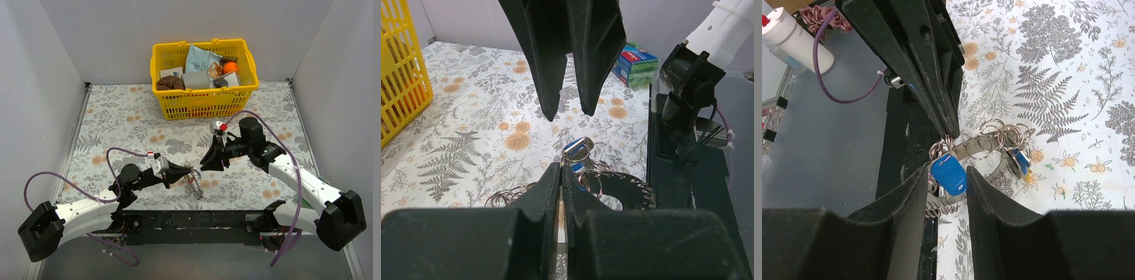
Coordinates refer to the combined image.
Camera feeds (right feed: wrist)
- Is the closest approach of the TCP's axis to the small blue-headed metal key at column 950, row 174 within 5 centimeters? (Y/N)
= Y
